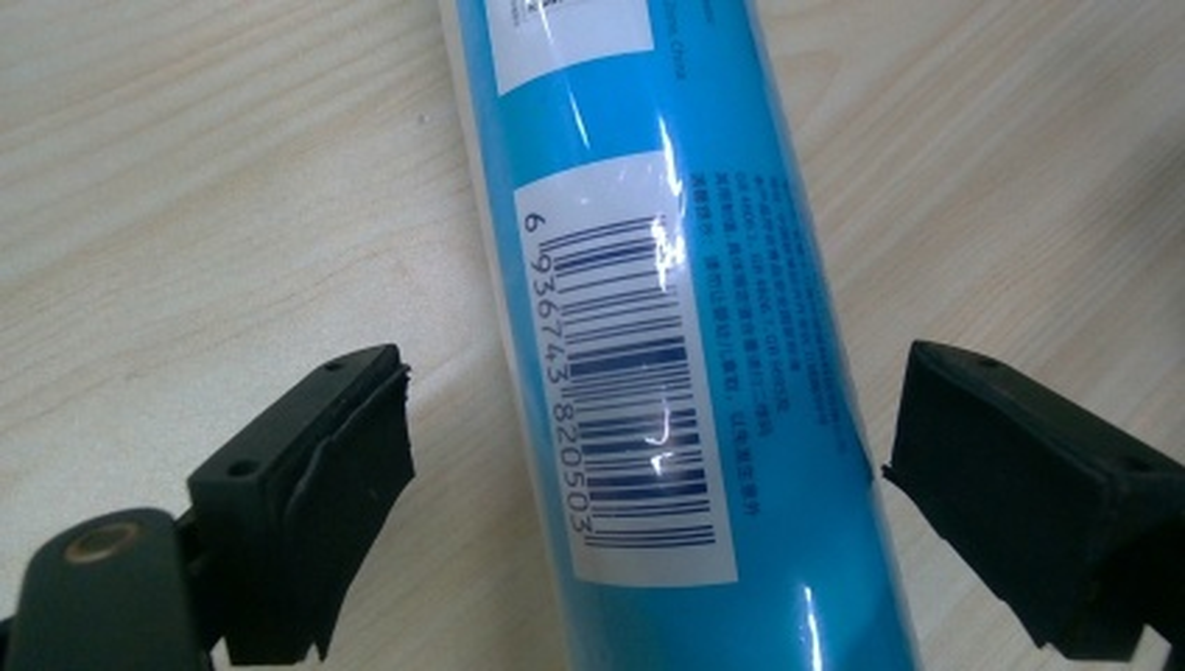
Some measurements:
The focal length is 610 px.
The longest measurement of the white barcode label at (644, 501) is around 2.4 inches.
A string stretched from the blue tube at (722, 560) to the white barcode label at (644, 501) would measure 0.5 inches.
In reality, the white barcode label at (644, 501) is 0.9 inches wide.
